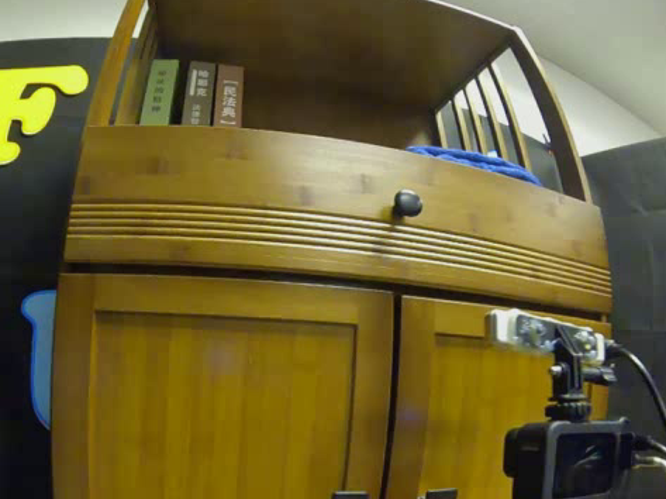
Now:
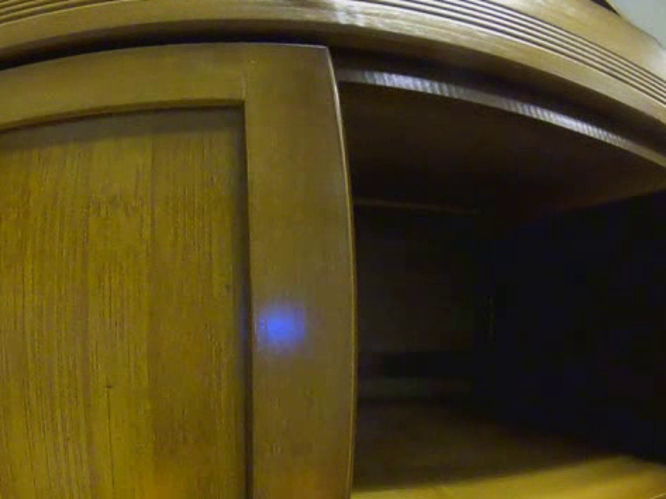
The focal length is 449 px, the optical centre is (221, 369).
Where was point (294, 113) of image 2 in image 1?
[375, 330]
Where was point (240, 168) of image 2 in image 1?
[352, 354]
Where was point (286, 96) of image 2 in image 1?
[376, 324]
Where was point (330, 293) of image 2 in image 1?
[379, 405]
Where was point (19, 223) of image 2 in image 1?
[263, 369]
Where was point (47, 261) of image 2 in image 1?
[275, 387]
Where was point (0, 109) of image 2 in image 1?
[252, 309]
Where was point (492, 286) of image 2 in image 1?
hidden
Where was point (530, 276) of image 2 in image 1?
hidden
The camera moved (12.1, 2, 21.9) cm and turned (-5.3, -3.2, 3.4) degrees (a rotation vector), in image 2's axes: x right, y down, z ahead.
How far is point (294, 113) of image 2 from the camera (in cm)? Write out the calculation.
Match in image 1: (375, 330)
Lens distortion: too large to triangulate
Depth by eye ~ 12.8 cm
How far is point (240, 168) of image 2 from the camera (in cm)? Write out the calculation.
Match in image 1: (352, 354)
Lens distortion: too large to triangulate
Depth by eye ~ 13.3 cm
